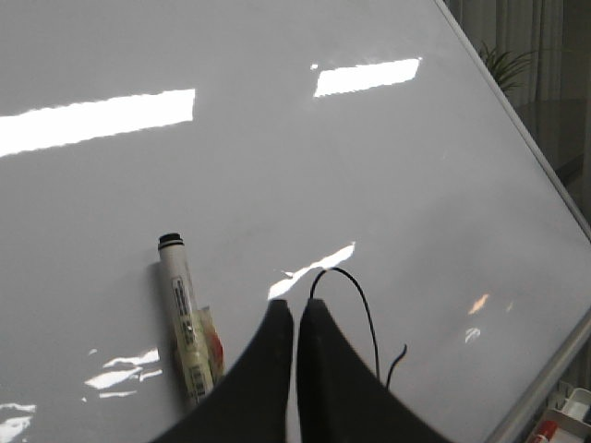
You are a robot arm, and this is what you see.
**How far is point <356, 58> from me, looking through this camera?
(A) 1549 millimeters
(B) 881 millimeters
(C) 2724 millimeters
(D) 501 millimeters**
(D)

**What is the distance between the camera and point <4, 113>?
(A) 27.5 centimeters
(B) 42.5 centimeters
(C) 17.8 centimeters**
(A)

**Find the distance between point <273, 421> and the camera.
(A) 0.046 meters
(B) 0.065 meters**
(B)

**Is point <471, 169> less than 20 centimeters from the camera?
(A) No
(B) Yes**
(A)

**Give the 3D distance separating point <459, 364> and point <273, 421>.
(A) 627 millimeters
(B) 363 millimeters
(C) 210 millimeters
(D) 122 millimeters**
(B)

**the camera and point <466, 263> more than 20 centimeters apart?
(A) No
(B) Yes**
(B)

